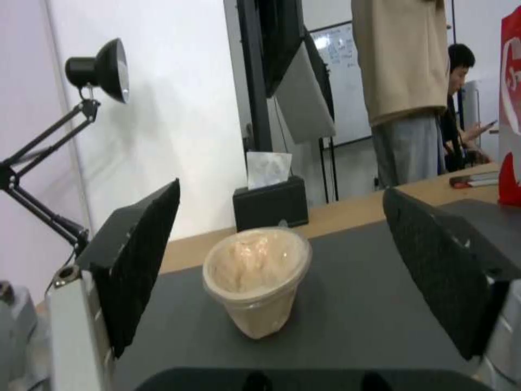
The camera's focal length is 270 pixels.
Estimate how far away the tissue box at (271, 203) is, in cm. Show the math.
Physical size: about 19.7 cm
Edges: (233, 209), (306, 199)
Apparent size = sqrt((306 - 233)^2 + (209 - 199)^2) = 74 px
Depth = focal length * physical size / apparent size = 270 * 19.7 / 74 = 71.9 cm
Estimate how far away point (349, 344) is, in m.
0.29
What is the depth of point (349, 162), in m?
3.01
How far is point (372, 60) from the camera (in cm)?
128.0
